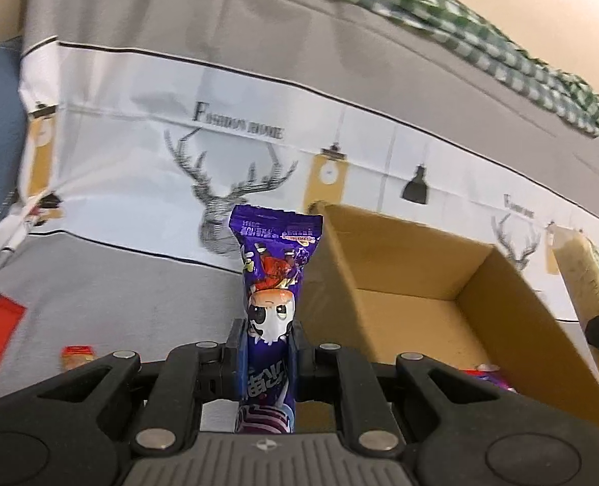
From the camera's point of view, which is nearer: the surface at (5, 102) or the surface at (328, 84)?
The surface at (5, 102)
The surface at (314, 221) — depth?
Approximately 6.0 inches
Depth estimate for the surface at (16, 155), please.
Approximately 12.5 inches
Roughly how far is the surface at (314, 221) from the surface at (328, 84) in the actual scene?
Approximately 17.6 inches
Given 7 inches, is the surface at (145, 252) nearer the camera than that?
No
How far away from the viewer does the surface at (388, 381) sit?
Approximately 3.6 inches
depth from camera for the surface at (99, 354)
Approximately 11.0 inches
Let me check the distance from the surface at (388, 381) to the surface at (99, 354).
Approximately 10.8 inches
